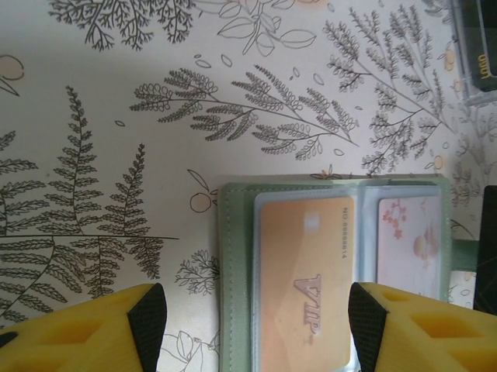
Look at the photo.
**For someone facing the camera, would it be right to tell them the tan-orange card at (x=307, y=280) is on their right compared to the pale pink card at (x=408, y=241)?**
yes

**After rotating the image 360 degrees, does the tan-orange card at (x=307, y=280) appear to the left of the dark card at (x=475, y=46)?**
yes

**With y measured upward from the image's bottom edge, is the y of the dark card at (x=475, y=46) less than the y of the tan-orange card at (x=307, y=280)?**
no

